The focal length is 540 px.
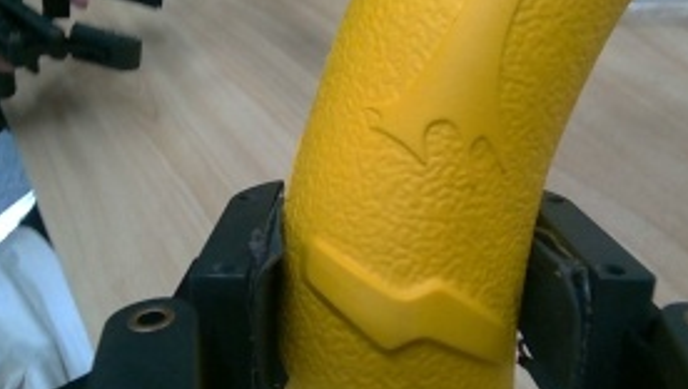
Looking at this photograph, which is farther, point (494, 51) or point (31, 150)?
point (31, 150)

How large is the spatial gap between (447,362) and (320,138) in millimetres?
35

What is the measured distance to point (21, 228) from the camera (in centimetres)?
45.1

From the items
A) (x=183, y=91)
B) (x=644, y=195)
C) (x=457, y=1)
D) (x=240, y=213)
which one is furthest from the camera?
(x=183, y=91)

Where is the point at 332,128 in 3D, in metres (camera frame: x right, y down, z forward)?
(-0.002, -0.009, 0.075)

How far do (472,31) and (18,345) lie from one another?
40.2 centimetres

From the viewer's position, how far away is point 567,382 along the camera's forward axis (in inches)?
2.92

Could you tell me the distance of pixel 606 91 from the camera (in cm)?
26.2

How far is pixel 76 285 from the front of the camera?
318 millimetres

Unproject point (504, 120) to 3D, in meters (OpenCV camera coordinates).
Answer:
(0.020, -0.009, 0.067)

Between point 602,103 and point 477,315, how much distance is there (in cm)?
22.4

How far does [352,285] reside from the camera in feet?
0.23

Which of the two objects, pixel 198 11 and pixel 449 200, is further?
pixel 198 11

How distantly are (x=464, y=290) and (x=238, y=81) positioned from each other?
0.32 m

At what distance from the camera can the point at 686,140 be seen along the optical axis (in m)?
0.24

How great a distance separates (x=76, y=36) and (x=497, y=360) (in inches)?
13.05

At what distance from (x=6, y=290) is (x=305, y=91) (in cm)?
27.2

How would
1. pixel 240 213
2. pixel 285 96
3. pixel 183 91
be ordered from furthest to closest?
pixel 183 91
pixel 285 96
pixel 240 213

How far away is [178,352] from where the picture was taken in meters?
0.06

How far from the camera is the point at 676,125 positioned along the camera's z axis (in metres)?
0.24

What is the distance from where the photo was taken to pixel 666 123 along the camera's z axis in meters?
0.24

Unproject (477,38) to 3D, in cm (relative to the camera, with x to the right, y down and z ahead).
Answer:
(1.6, -1.9, 6.5)

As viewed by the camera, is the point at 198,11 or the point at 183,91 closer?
the point at 183,91
